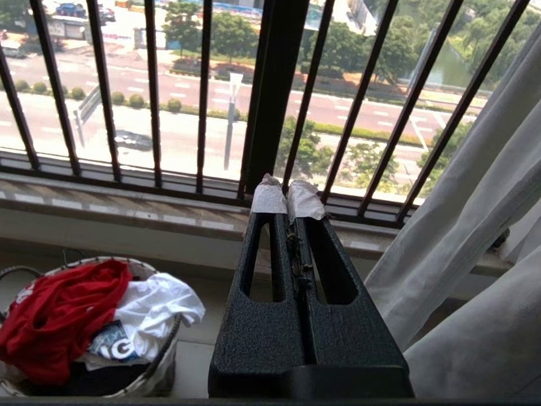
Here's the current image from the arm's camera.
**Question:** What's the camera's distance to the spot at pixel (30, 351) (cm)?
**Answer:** I'd estimate 64 cm.

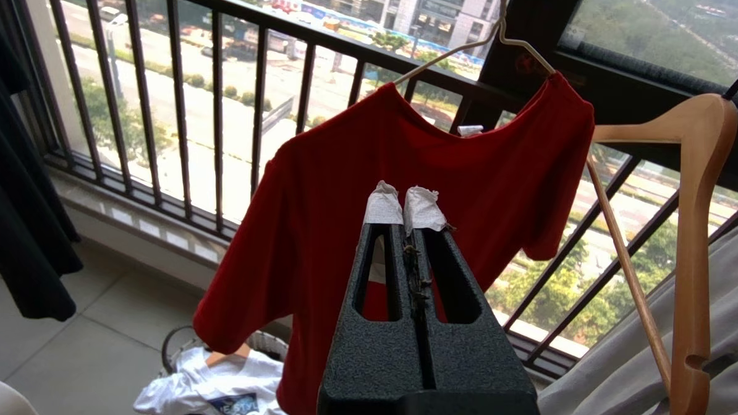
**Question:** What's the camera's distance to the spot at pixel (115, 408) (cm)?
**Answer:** I'd estimate 129 cm.

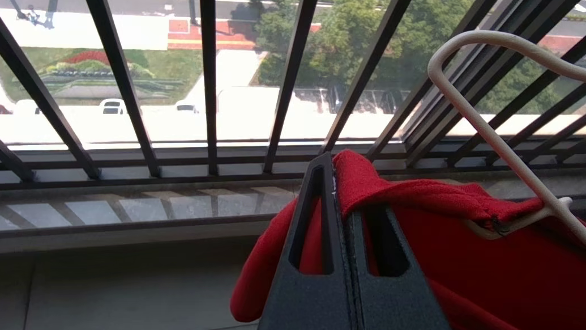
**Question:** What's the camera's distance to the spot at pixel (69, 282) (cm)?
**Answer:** I'd estimate 106 cm.

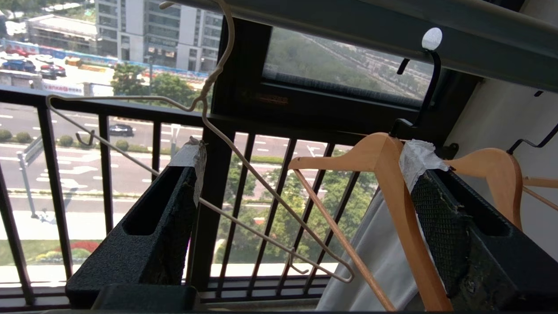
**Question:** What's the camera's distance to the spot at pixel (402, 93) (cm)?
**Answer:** I'd estimate 93 cm.

